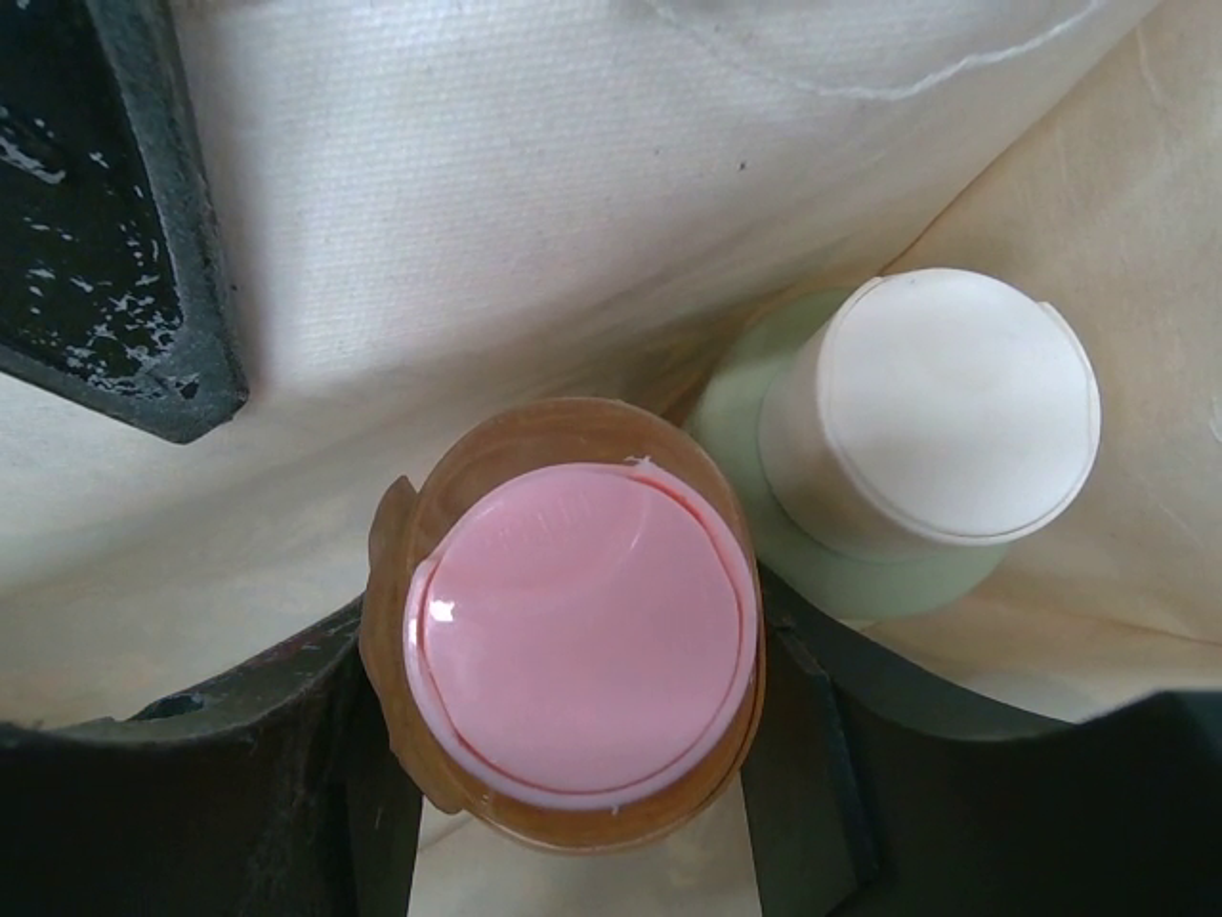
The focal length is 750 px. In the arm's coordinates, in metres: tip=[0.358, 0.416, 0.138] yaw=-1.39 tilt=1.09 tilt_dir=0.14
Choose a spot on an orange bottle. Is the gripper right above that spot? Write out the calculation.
Orange bottle: pixel (575, 660)
Where the gripper would land: (592, 566)
Gap right in the image: about -0.006 m
Gap up in the image: about -0.015 m
Image right, in the arm's axes = (cos(yaw), sin(yaw)) = (cos(-1.39), sin(-1.39)) = (0.180, -0.984)
Image up, in the arm's axes = (-sin(yaw), cos(yaw)) = (0.984, 0.180)
Move = gap right * image right + gap up * image up = -0.006 * (0.180, -0.984) + (-0.015) * (0.984, 0.180) = (-0.016, 0.003) m
Goal = tip + move = (0.358, 0.416) + (-0.016, 0.003) = (0.342, 0.419) m
Distance to move = sqrt((-0.016)^2 + 0.003^2) = 0.016 m
Lined up (within 0.02 m)? 0.016 < 0.02, so yes
